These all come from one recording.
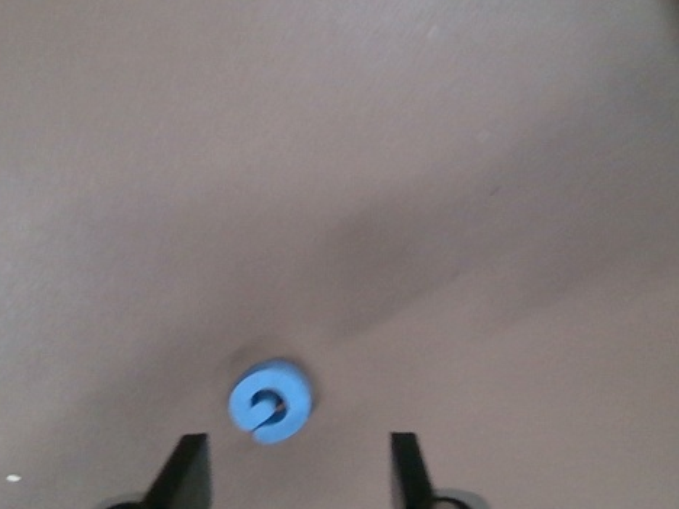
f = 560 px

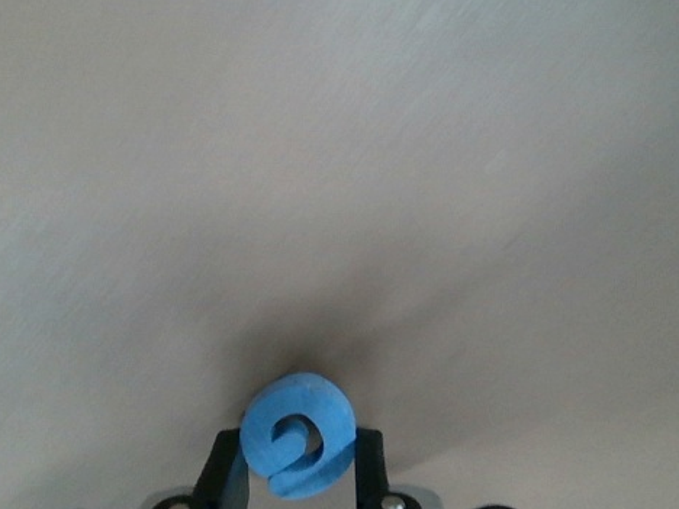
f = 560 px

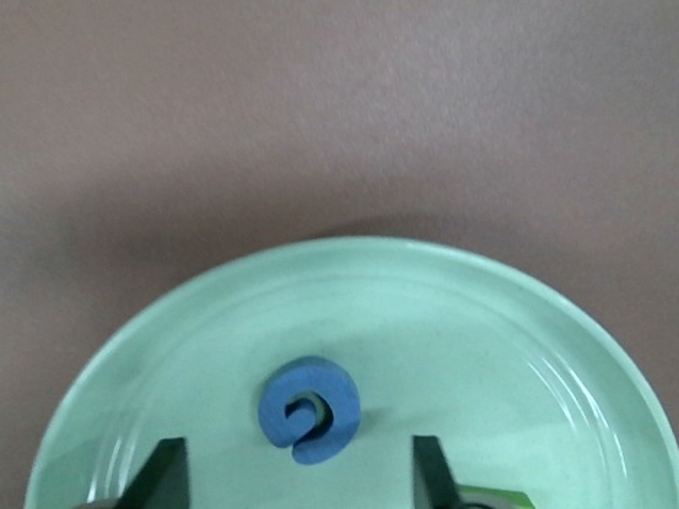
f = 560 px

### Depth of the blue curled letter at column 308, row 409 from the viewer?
17.5 cm.

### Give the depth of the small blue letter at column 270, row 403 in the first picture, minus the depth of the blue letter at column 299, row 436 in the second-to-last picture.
7.9 cm.

